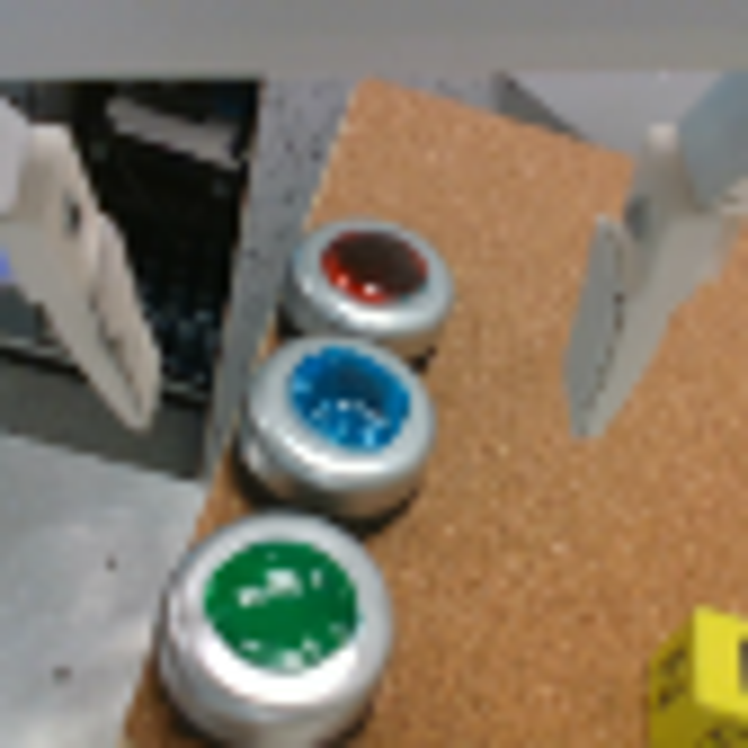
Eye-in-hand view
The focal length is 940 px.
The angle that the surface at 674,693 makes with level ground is 90 degrees.
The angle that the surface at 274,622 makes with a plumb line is 85 degrees.
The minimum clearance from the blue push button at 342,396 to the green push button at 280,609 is 4 centimeters.
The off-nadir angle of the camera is 44 degrees.
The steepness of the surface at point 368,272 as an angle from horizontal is 6 degrees.
